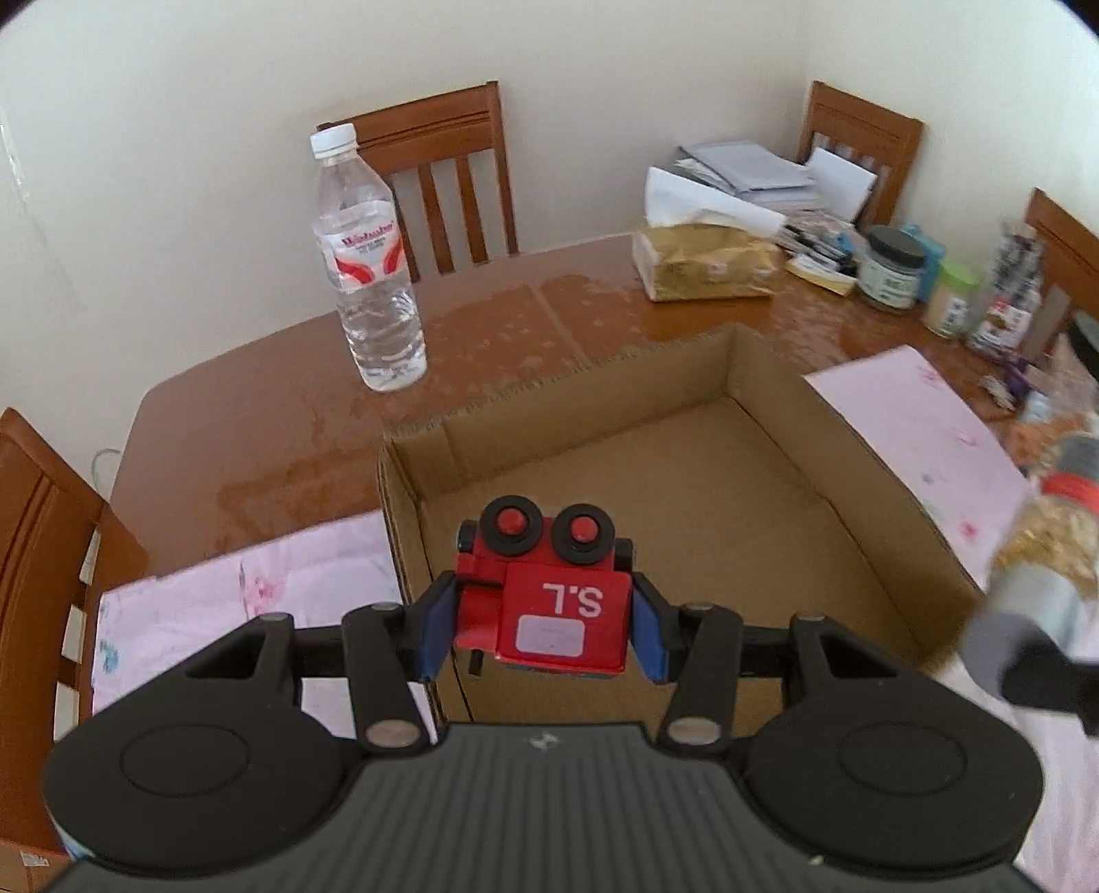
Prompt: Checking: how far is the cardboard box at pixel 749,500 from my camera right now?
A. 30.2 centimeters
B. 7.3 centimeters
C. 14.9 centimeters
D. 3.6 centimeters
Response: A. 30.2 centimeters

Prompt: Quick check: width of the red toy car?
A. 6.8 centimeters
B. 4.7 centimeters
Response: B. 4.7 centimeters

